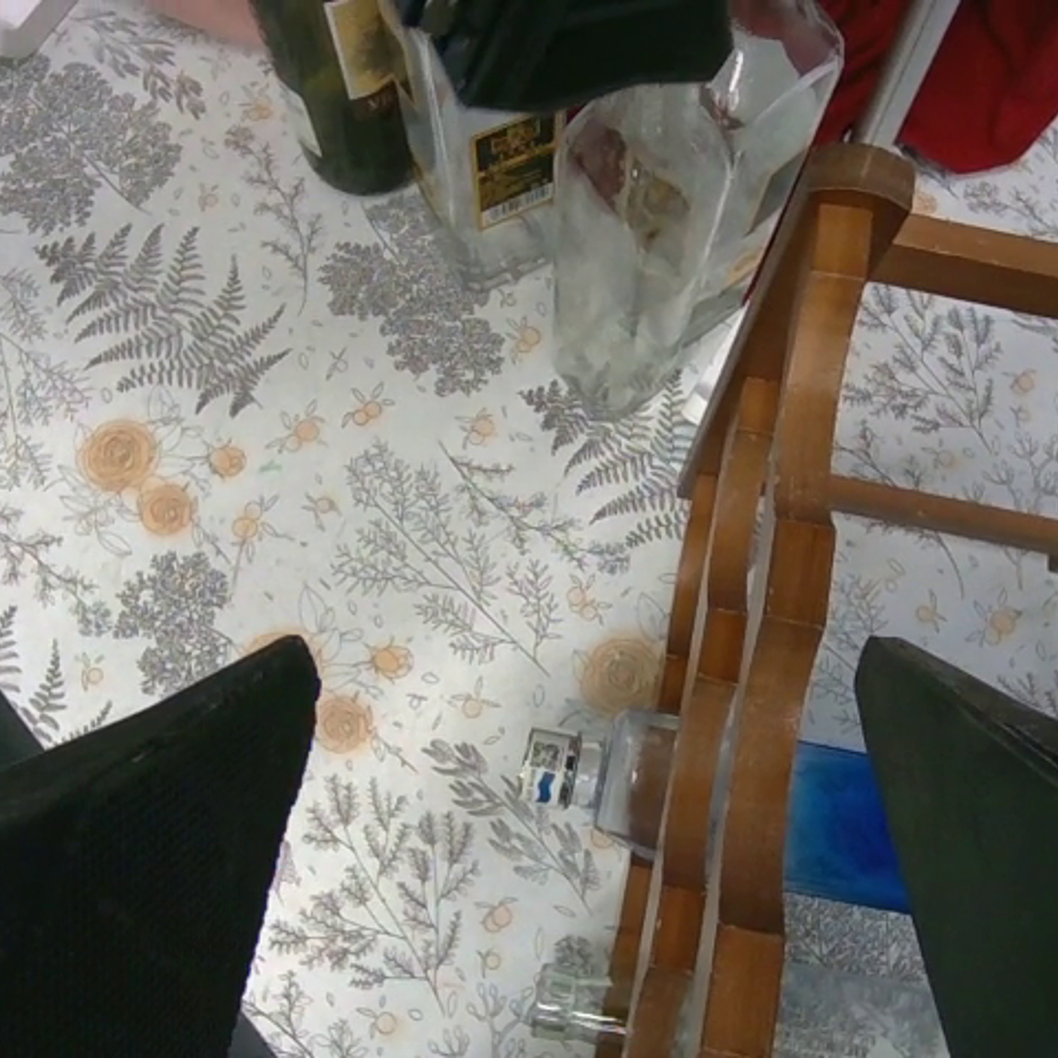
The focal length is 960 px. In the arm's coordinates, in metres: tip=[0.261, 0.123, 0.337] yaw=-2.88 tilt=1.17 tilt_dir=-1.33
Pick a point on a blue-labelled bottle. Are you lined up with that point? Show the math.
Blue-labelled bottle: at (596, 776)
Spot straight below the gripper: (565, 762)
Error right in the image ≈ 0.013 m
Error up in the image ≈ -0.006 m
Image right, in the arm's axes = (cos(yaw), sin(yaw)) = (cos(-2.88), sin(-2.88)) = (-0.966, -0.259)
Image up, in the arm's axes = (-sin(yaw), cos(yaw)) = (0.259, -0.966)
Move = error right × image right + error up × image up = 0.013 × (-0.966, -0.259) + (-0.006) × (0.259, -0.966) = (-0.014, 0.002) m
New position = tip + move = (0.261, 0.123) + (-0.014, 0.002) = (0.247, 0.125) m
Length of the move = √((-0.014)² + 0.002²) = 0.014 m
Lined up (within 0.02 m)? 0.014 < 0.02, so yes
